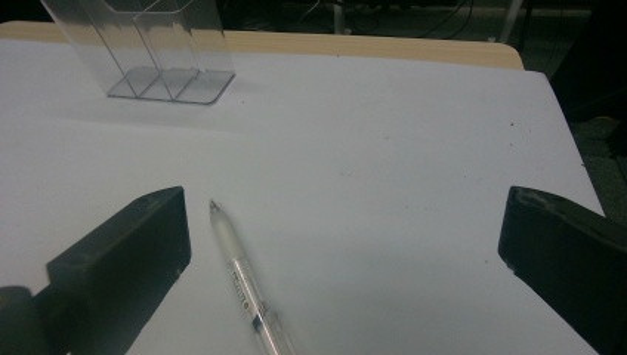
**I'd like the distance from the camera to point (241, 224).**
It's 21.2 cm away.

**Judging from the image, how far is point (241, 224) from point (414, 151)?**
13.8 cm

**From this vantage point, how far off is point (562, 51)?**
About 146.3 cm.

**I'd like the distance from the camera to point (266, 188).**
About 23.1 cm from the camera.

